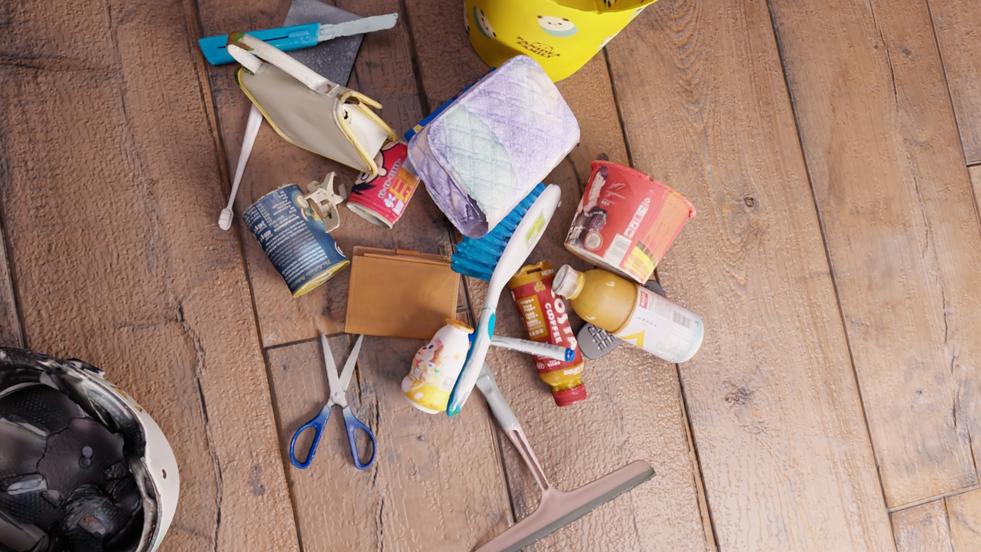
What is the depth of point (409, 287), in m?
0.826
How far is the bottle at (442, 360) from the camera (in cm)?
82.1
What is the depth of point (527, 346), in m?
0.826
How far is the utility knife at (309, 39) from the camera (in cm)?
83.9
